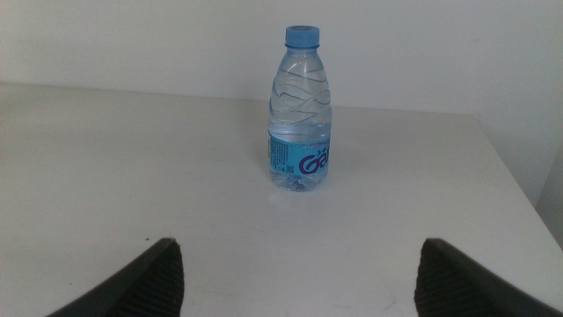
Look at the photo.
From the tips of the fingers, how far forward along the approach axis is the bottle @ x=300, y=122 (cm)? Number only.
27.1
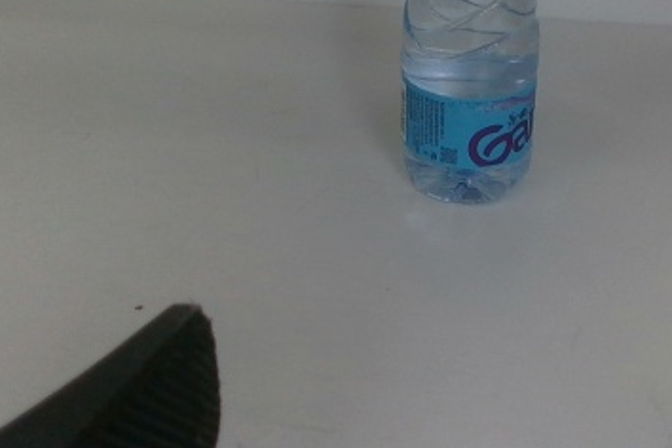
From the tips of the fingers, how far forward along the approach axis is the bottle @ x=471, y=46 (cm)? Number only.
27.0
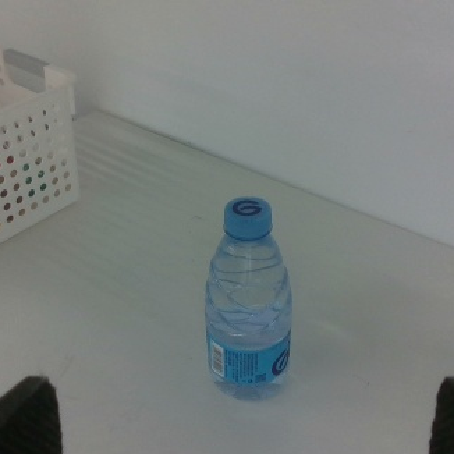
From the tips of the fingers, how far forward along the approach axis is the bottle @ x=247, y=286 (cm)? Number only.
29.6
